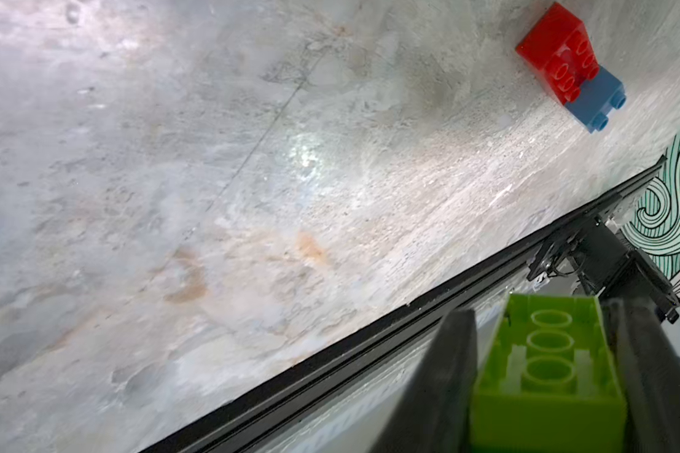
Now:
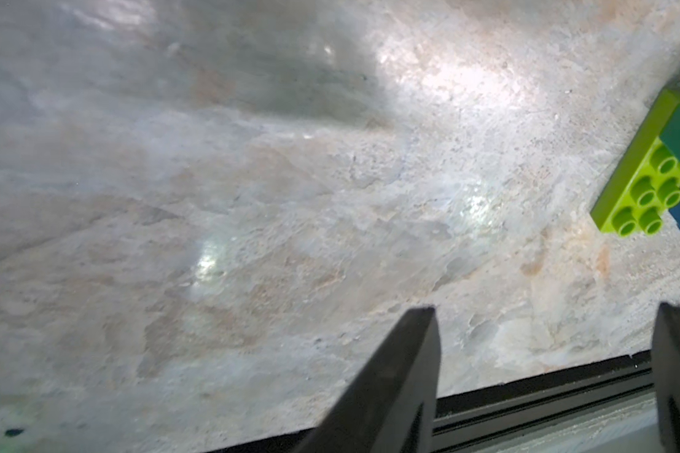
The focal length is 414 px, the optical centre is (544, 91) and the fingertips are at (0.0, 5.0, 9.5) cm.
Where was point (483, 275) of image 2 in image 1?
[92, 332]
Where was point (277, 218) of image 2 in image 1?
out of view
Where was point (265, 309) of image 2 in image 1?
out of view
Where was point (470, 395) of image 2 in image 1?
[184, 432]
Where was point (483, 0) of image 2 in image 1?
out of view
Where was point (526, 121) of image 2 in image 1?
[15, 145]
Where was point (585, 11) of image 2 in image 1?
out of view
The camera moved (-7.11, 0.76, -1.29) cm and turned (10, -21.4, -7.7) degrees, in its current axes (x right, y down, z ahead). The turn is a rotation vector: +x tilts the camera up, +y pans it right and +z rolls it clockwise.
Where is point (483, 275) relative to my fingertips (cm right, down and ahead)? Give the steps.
Match in image 1: (92, 332)
Lens distortion: small
With the camera's turn undone = (92, 332) rotated by (-10, 21.4, 7.7) degrees = (293, 310)
Parallax in x = 293 - 483 = -190 px
Pixels from centre = 293 - 544 = -251 px
Depth = (focal length * move right - pixels from centre * move ahead) / parallax = (414 * (-7.11) - (-251) * (-1.29)) / (-190) = (-2943.54 - 323.79) / (-190) = -3267.33 / (-190) = 17.2 cm
Right of the camera ~ -2.5 cm
Down from the camera ~ 7.1 cm
Offset = (right, down, depth) - fingertips = (-2.5, 7.1, 17.2) - (0.0, 5.0, 9.5) = (-2.5, 2.1, 7.7) cm
Is that point where the fingertips would close? no
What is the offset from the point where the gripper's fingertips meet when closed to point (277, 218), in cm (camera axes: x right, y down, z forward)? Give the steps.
Match in image 1: out of view, so can't triangulate
Depth ~ 11.8 cm
Right of the camera ~ -7.6 cm
Down from the camera ~ 3.4 cm
Offset = (right, down, depth) - fingertips = (-7.6, 3.4, 11.8) - (0.0, 5.0, 9.5) = (-7.6, -1.6, 2.3) cm
Is that point where the fingertips would close? no
